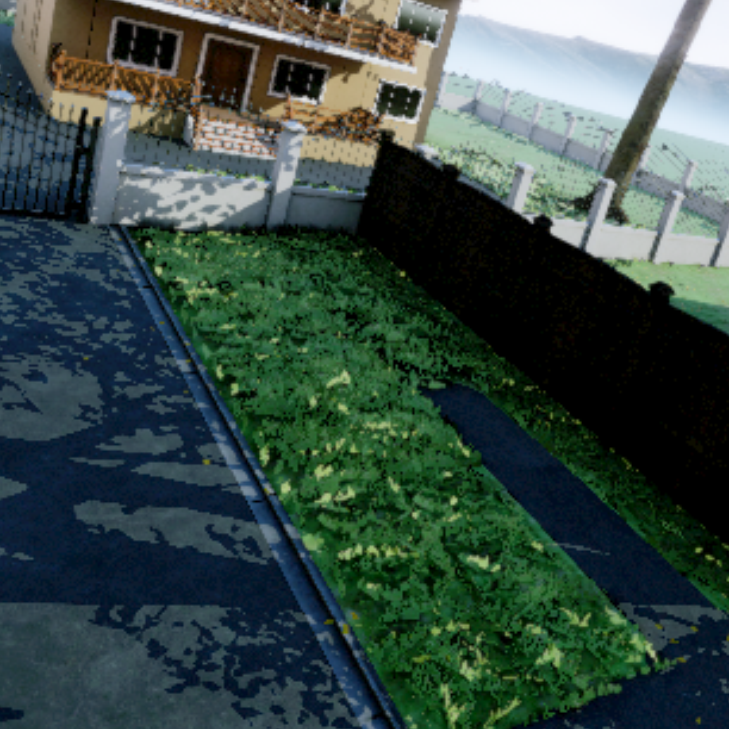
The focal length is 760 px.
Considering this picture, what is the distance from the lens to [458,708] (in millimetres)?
6974

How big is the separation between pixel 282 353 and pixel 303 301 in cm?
194

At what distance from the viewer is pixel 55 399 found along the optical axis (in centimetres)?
979

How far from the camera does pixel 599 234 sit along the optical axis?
21.4 meters

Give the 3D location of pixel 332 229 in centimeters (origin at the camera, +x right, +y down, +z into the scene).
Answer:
(-67, -314, 1750)

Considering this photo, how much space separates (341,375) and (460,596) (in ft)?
13.6

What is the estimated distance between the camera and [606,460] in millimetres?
10942

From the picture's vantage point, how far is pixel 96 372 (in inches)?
413

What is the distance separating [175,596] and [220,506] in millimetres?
1330

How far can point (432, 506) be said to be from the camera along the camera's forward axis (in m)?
9.13

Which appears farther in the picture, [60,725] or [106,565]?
[106,565]

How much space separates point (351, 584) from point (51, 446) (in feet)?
11.6

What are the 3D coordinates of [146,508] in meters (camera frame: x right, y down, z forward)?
(-2.08, 1.33, 8.44)

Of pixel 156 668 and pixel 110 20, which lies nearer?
pixel 156 668

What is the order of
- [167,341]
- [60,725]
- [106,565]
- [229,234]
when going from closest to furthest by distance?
[60,725] → [106,565] → [167,341] → [229,234]

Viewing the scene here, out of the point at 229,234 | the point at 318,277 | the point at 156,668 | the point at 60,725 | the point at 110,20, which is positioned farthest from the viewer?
the point at 110,20

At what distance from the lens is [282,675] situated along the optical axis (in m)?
7.00

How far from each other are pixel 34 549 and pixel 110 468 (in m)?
1.33

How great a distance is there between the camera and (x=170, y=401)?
33.7 ft

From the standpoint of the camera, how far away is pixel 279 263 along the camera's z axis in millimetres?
14901

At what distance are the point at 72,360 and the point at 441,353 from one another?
555 centimetres

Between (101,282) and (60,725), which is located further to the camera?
(101,282)

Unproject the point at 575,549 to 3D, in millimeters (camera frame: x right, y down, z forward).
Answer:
(2479, 2077, 9021)
